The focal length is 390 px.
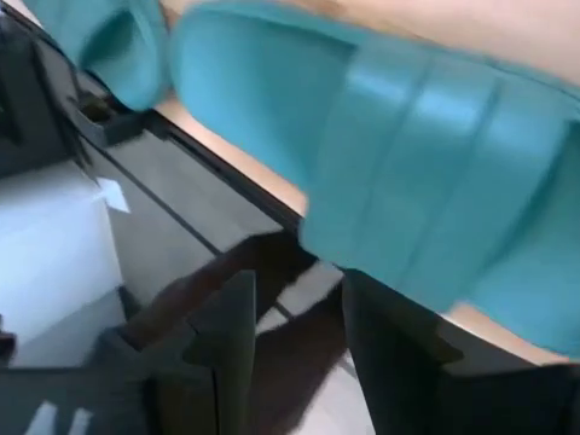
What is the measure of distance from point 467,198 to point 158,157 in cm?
229.9

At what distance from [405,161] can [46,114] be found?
11.958 feet

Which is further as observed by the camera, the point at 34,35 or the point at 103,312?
the point at 103,312

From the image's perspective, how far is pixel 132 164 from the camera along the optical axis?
257.0 centimetres

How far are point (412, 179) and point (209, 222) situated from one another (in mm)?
2137

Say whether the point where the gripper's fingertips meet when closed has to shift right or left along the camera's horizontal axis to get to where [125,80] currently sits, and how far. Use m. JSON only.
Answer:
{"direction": "left", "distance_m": 0.141}

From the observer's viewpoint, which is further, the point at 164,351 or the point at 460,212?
the point at 460,212

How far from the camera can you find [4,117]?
696mm

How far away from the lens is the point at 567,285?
0.168 metres

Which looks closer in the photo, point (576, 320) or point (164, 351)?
point (164, 351)

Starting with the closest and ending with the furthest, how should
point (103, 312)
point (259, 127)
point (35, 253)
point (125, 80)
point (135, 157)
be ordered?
point (259, 127)
point (125, 80)
point (135, 157)
point (35, 253)
point (103, 312)

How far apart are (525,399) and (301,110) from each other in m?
0.187

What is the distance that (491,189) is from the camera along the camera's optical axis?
0.140 m

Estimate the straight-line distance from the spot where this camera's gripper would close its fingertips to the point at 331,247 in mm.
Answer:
76

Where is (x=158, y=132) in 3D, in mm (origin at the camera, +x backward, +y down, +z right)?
(-364, -81, -124)

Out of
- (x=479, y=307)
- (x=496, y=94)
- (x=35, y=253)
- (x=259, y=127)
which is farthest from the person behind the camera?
(x=35, y=253)

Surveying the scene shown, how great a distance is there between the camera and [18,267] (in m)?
2.932

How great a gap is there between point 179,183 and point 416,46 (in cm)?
219.5

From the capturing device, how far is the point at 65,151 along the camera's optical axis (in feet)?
10.771

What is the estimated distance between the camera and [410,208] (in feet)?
0.511

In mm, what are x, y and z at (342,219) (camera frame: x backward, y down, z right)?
(-172, 1, 23)

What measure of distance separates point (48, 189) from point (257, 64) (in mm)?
3482

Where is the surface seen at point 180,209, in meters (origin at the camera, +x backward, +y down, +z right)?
(-2.391, -0.049, -0.678)

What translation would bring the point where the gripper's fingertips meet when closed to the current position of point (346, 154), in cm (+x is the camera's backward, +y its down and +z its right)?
(-4.5, -4.3, 1.8)

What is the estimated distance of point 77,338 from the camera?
375.4 cm

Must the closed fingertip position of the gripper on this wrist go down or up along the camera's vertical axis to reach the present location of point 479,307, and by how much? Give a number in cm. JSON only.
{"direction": "down", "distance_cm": 2.5}

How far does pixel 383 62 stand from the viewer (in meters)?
0.145
